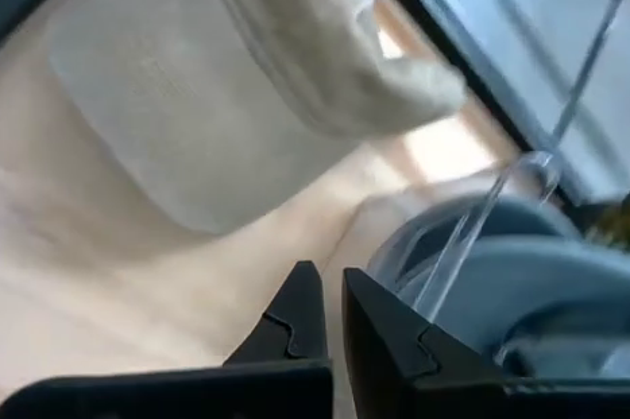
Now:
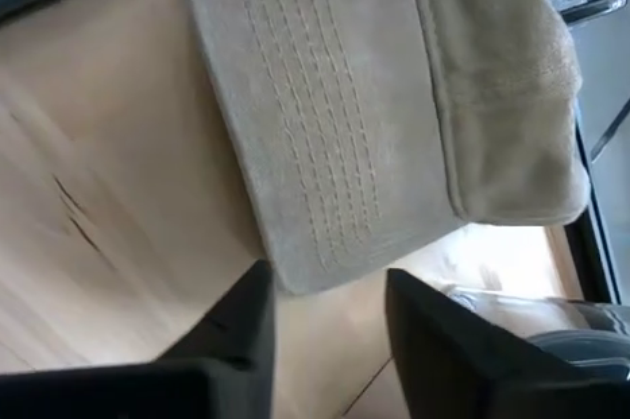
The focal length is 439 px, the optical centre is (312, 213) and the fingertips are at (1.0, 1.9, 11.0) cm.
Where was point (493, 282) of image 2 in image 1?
[416, 178]
